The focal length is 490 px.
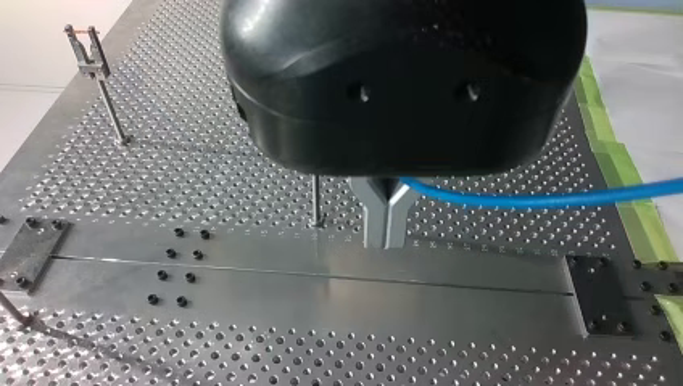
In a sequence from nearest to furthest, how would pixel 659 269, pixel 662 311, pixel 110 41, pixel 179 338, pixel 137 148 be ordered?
pixel 179 338
pixel 662 311
pixel 659 269
pixel 137 148
pixel 110 41

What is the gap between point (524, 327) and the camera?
503 millimetres

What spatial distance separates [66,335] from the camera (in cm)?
48.3

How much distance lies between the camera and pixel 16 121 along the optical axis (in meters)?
1.726

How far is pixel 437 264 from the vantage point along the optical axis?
55.4cm

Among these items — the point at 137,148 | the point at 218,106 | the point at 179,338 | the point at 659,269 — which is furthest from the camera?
the point at 218,106

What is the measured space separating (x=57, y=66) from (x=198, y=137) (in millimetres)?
1408

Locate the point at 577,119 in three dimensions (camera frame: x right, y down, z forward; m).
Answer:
(0.351, -0.128, 0.746)

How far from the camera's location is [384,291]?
528 millimetres

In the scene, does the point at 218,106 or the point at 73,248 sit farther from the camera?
the point at 218,106

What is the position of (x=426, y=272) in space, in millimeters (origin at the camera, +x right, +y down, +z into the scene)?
(90, 77, 546)

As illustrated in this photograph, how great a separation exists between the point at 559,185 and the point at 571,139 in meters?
0.107

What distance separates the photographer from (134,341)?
1.577 ft

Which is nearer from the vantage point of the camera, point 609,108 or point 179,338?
point 179,338

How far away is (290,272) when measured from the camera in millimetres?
540

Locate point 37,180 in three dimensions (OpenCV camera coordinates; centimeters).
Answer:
(-39.0, -2.9, 62.3)

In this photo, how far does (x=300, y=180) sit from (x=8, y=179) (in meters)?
0.368

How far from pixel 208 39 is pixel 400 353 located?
658 mm

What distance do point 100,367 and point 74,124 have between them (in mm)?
391

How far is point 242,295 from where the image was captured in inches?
20.44

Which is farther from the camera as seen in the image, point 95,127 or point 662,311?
point 95,127

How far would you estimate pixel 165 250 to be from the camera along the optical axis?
0.556m

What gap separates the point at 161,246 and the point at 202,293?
0.084m
